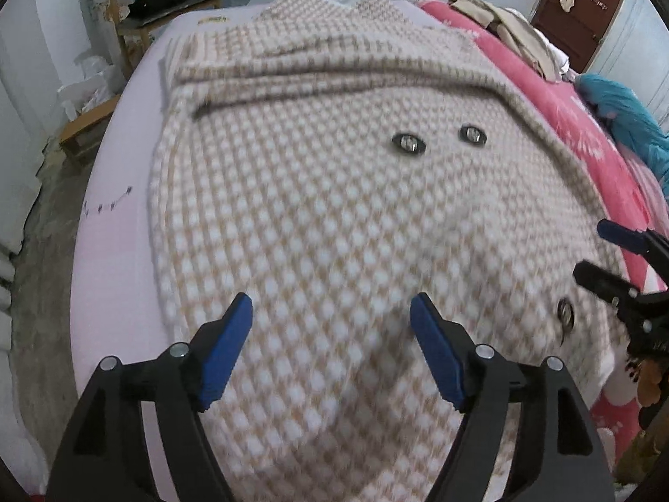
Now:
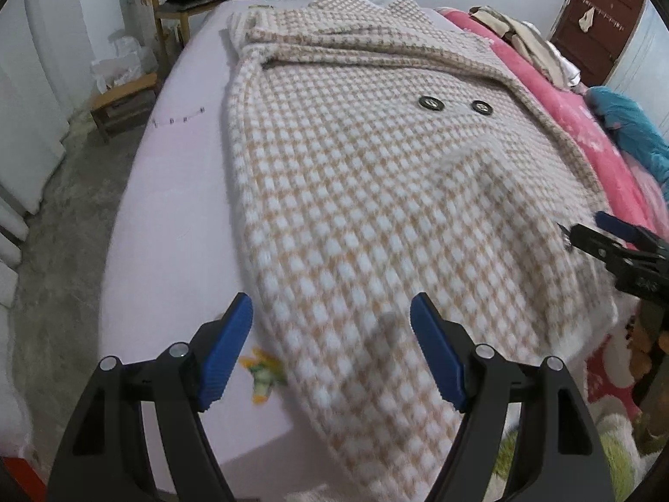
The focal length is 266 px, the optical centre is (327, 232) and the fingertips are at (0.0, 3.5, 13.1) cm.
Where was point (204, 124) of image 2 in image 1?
[132, 210]
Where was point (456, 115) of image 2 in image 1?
[441, 159]
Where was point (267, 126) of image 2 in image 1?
[192, 222]
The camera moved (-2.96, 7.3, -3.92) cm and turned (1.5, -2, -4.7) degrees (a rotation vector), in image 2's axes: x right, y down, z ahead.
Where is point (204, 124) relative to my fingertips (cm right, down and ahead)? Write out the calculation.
Match in image 1: (132, 210)
Lens distortion: too large to triangulate
Depth ≈ 20.5 cm
Right of the camera ≈ -11.0 cm
Down from the camera ≈ -9.6 cm
From the fingertips = (right, down, depth) − fingertips = (-11.0, -9.6, 20.5) − (0.0, 3.5, 13.1) = (-11.0, -13.1, 7.4) cm
Would the fingertips close on that exact spot? no
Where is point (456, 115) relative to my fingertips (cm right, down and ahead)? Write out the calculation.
Match in image 1: (441, 159)
Lens distortion: too large to triangulate
Depth ≈ 22.8 cm
Right of the camera ≈ 13.0 cm
Down from the camera ≈ -11.9 cm
From the fingertips = (right, down, depth) − fingertips = (13.0, -11.9, 22.8) − (0.0, 3.5, 13.1) = (13.0, -15.4, 9.7) cm
Would the fingertips close on that exact spot? no
